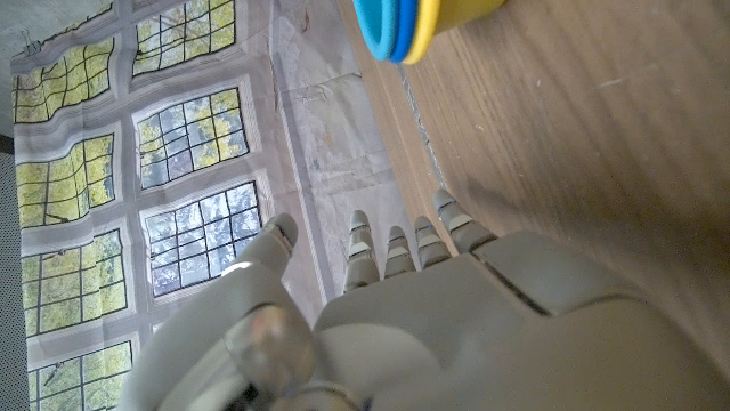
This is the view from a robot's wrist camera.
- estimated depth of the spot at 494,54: 0.129 m
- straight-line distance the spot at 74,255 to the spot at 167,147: 0.319 m
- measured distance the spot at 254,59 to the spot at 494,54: 0.641 m
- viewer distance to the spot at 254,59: 0.616 m
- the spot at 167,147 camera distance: 0.597 m
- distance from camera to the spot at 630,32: 0.072 m
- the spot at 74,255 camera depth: 0.598 m
